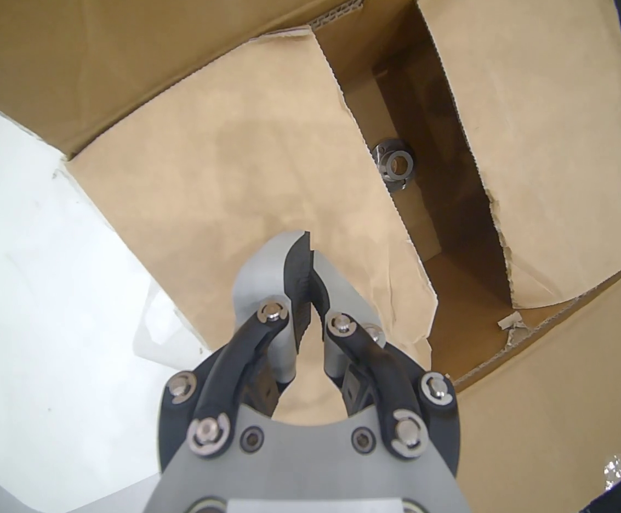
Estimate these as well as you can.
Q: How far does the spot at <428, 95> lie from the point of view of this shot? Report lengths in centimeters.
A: about 27.3 centimeters
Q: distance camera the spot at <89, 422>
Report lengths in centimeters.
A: about 30.8 centimeters
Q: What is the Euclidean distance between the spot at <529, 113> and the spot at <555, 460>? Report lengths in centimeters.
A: about 23.2 centimeters
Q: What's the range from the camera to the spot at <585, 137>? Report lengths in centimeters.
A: about 14.5 centimeters
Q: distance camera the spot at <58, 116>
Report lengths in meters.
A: about 0.094 meters
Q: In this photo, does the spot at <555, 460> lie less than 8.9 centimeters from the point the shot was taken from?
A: no
